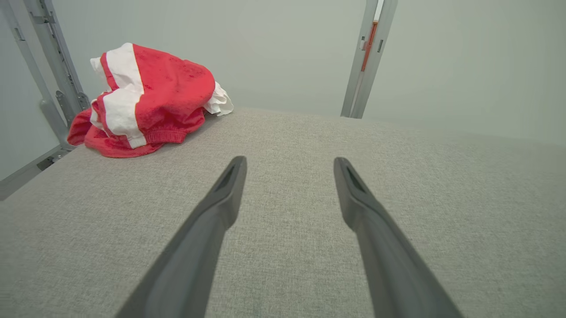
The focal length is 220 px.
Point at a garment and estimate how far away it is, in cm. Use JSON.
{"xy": [142, 115], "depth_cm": 26.5}
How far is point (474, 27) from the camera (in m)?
0.59
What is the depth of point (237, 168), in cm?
9.5
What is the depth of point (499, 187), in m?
0.29
